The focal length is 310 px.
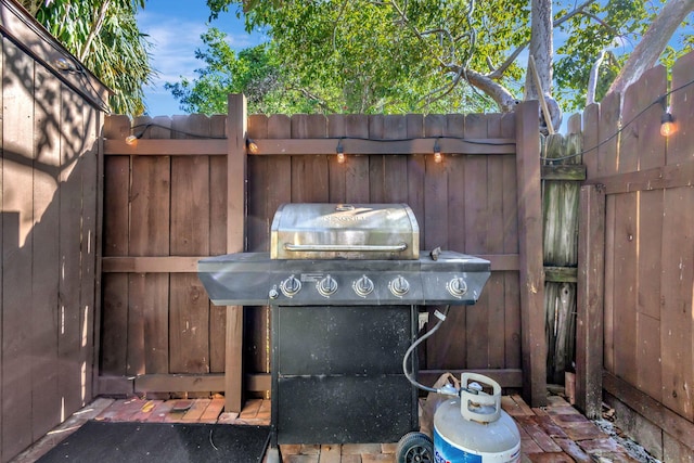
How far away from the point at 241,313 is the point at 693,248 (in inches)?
96.2

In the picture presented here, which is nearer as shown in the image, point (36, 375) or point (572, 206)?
point (36, 375)

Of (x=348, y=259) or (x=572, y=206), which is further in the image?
(x=572, y=206)

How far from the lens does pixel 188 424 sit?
1.88 metres

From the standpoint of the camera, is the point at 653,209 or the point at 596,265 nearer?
the point at 653,209

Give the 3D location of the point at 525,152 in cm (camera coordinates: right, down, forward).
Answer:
(124, -55, 216)

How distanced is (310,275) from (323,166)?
3.51 ft

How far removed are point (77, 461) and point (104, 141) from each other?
1.92 m

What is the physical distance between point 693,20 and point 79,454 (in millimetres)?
8666

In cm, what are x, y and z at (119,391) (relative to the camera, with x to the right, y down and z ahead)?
(-157, 111, 214)

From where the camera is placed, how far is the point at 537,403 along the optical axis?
206 cm

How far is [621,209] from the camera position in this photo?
6.15ft

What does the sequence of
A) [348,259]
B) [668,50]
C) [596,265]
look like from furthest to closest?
[668,50] → [596,265] → [348,259]

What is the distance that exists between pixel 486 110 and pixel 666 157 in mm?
5787

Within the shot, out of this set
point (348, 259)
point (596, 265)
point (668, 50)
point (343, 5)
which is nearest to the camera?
point (348, 259)

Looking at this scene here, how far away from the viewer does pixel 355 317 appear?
149cm

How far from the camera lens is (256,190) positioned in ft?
7.27

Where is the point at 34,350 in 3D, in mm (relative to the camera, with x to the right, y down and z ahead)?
(-1689, 644, 1672)

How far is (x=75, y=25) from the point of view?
3369mm

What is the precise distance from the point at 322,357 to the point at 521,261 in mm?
1560

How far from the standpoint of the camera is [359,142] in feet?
7.13

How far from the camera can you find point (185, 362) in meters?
2.19

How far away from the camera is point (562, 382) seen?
2.25 m
